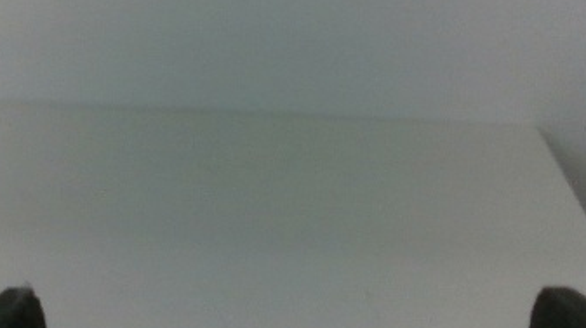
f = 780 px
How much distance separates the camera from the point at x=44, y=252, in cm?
48.1 cm
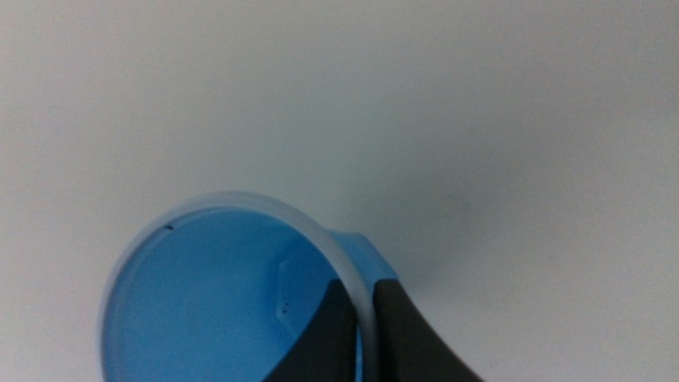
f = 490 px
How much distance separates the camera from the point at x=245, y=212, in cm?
18.9 cm
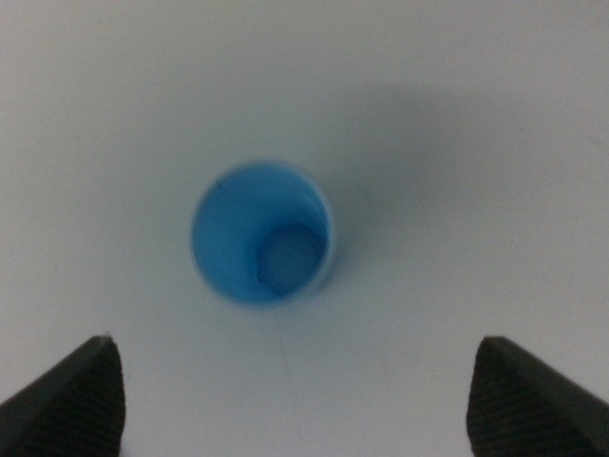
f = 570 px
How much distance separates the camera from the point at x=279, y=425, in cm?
31.8 cm
